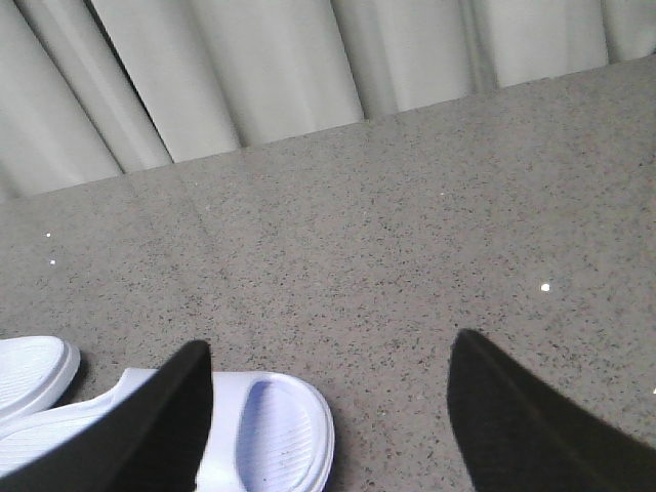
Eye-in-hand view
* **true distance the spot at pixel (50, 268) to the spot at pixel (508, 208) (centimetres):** 46.8
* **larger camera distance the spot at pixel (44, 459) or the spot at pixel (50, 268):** spot at pixel (50, 268)
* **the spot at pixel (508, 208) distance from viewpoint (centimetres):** 42.7
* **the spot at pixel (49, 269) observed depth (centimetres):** 53.9
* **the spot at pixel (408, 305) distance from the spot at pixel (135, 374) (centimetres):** 18.8
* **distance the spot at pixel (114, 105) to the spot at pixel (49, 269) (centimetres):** 22.3
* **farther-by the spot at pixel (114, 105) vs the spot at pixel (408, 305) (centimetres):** 26.8
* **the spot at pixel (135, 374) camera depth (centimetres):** 30.3
